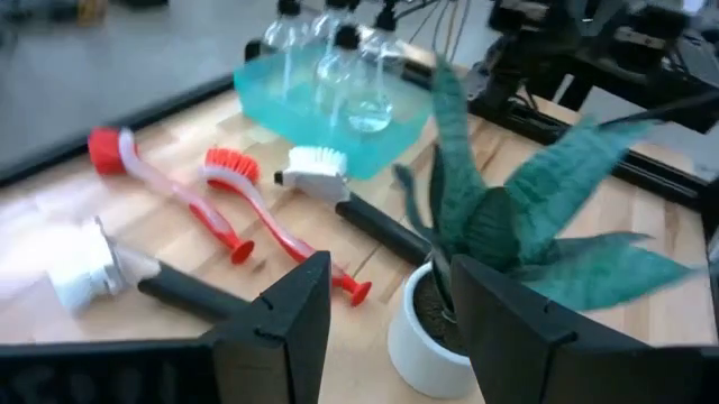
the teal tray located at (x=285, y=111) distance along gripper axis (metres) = 0.428
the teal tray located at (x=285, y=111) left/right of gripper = left
